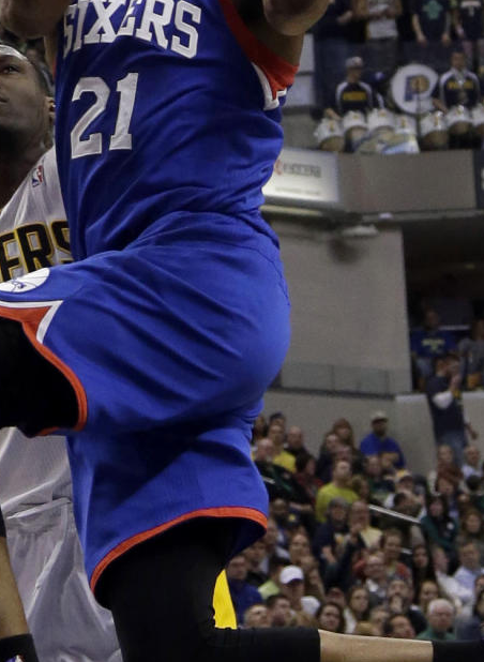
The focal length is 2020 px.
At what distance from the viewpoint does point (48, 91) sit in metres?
5.72

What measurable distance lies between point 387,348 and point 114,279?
21.3m

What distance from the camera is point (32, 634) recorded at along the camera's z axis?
4.82 m

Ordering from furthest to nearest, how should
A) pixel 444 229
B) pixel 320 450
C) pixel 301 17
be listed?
pixel 444 229, pixel 320 450, pixel 301 17

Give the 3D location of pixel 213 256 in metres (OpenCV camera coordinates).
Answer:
(-0.06, -0.16, 4.25)

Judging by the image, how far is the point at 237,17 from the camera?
14.3ft

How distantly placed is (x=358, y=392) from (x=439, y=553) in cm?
694

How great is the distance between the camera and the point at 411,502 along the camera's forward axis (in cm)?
1827

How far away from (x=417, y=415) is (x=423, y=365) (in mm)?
1603

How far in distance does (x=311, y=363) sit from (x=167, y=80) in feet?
66.9

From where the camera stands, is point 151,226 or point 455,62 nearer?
point 151,226

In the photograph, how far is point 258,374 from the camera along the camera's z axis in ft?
14.1

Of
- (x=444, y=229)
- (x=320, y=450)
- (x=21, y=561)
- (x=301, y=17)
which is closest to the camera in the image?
(x=301, y=17)

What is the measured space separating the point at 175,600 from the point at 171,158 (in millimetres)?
927

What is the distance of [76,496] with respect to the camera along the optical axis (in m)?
4.42

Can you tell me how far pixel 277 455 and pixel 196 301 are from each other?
14.7 meters

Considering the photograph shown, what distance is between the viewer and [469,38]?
24506mm

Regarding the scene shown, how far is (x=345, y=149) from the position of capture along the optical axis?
24.5 metres

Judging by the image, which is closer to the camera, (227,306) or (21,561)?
(227,306)

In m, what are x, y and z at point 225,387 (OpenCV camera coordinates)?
(-0.03, 0.12, 4.24)

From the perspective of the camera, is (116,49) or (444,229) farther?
(444,229)

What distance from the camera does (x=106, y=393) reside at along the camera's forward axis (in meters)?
4.07

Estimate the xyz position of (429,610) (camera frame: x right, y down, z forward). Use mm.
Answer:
(1337, 1982, 14486)
